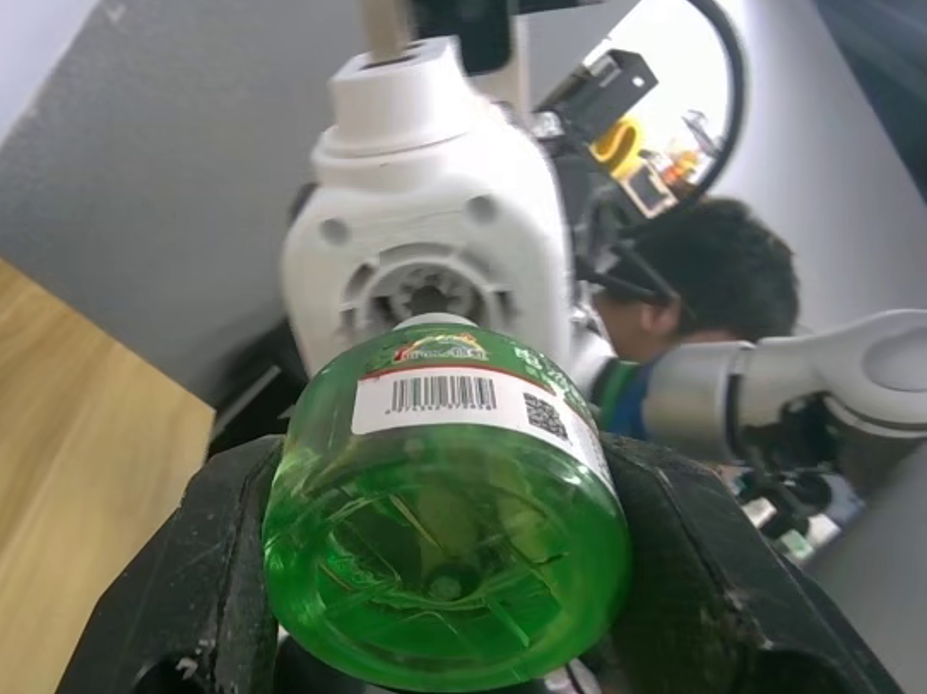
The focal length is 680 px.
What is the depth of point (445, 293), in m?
0.125
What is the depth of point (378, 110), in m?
0.109
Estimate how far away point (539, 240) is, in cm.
11.3
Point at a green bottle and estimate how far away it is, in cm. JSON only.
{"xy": [445, 541], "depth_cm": 7.5}
